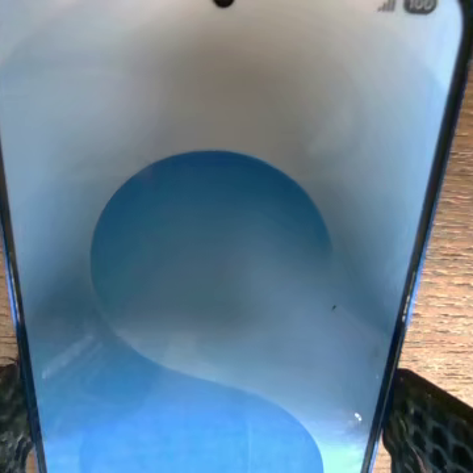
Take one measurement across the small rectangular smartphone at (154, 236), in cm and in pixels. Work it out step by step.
Actual span ≈ 7.9 cm
Opposite edges: (1, 236), (427, 236)
Apparent span = 427 − 1 = 426 px
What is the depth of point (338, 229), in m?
0.07
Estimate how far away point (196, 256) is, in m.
0.08
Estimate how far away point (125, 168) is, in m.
0.07
